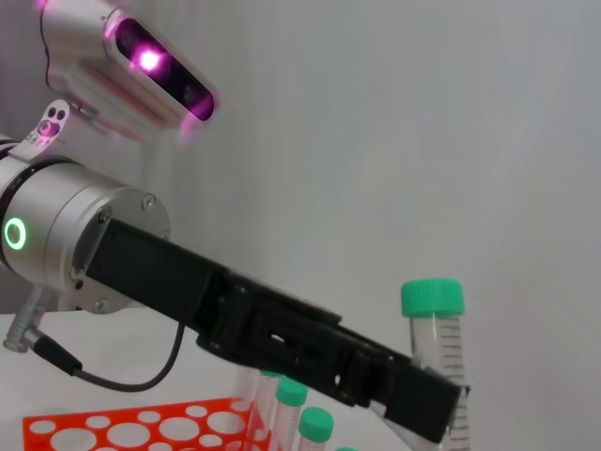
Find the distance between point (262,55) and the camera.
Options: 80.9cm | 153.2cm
80.9cm
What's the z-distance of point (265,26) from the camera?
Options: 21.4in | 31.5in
31.5in
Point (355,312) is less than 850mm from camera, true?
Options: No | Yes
Yes
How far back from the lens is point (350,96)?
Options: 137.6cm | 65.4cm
65.4cm
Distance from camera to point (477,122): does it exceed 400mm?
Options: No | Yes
Yes
